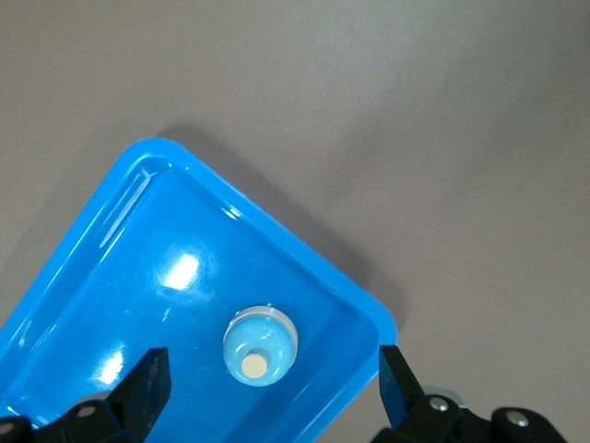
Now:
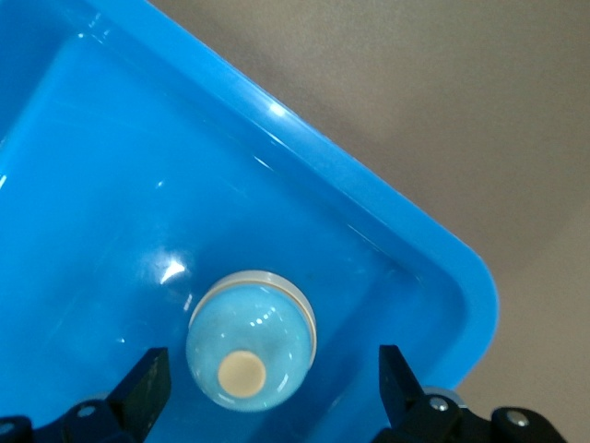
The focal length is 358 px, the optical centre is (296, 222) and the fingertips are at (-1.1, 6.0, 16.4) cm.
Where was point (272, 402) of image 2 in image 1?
[270, 382]
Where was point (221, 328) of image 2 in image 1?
[243, 340]
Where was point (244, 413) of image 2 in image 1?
[254, 387]
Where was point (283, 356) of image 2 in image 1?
[277, 357]
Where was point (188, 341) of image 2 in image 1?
[225, 345]
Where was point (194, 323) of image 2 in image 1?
[228, 336]
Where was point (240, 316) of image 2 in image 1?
[254, 334]
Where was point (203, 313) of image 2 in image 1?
[233, 330]
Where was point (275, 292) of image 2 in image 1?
[274, 320]
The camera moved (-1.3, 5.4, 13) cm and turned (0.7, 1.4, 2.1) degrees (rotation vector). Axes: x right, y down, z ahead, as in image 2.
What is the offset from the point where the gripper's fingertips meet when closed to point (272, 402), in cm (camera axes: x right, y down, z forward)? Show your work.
In image 1: (270, 382)
Lens distortion: small, but there's too little parallax to triangulate reliably
Depth ≈ 16.5 cm
Right of the camera = (x − centre x) × depth / focal length = (272 − 296) × 16.5 / 358 = -1.1 cm
Down from the camera = (y − centre y) × depth / focal length = (402 − 222) × 16.5 / 358 = 8.3 cm
From the fingertips = (right, down, depth) − fingertips = (-1.1, 8.3, 16.5) − (-1.1, 6.0, 16.4) = (0.0, 2.3, 0.1) cm
If I closed now, would that point be between the fingertips? no
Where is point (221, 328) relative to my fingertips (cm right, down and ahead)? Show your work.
In image 1: (243, 340)
Lens distortion: small
With the camera's turn undone = (243, 340) rotated by (-0.7, -1.4, -2.1) degrees = (238, 347)
Shift in y = 347 − 328 = 19 px
Pixels from centre = 347 − 222 = 125 px
Depth = (focal length × move down − pixels from centre × move ahead) / shift = (358 × 5.4 − 125 × 13) / 19 = (1933.2 − 1625) / 19 = 308.2 / 19 = 16.2 cm
Right of the camera = (x − centre x) × depth / focal length = (221 − 296) × 16.2 / 358 = -3.4 cm
Down from the camera = (y − centre y) × depth / focal length = (328 − 222) × 16.2 / 358 = 4.8 cm
From the fingertips = (right, down, depth) − fingertips = (-3.4, 4.8, 16.2) − (-1.1, 6.0, 16.4) = (-2.3, -1.2, -0.2) cm
If I closed now, would that point be between the fingertips? maybe
